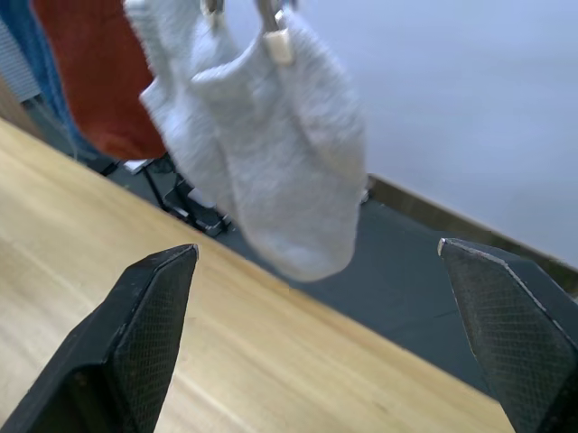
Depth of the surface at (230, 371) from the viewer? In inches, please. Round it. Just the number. 11
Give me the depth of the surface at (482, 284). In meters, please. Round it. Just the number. 0.08
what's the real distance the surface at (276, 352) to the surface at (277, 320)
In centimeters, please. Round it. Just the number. 3
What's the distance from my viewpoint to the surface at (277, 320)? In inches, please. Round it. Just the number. 12
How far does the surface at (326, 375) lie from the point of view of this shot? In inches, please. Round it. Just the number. 11
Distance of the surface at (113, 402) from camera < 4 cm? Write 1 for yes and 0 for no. 0
